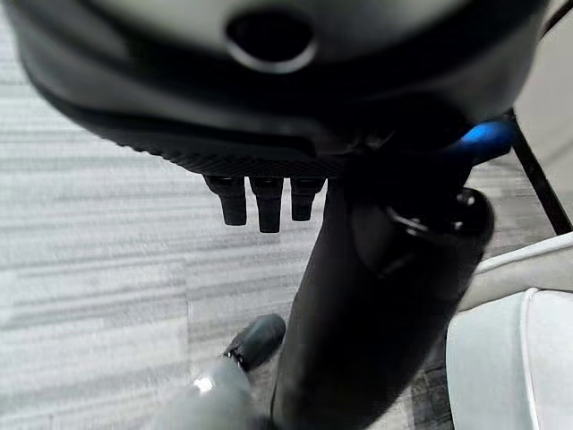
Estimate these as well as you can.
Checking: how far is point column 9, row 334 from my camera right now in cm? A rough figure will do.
47
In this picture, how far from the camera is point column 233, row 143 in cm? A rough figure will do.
6
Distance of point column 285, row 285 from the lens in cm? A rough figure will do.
58
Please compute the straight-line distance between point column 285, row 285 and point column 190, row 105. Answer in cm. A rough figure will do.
54
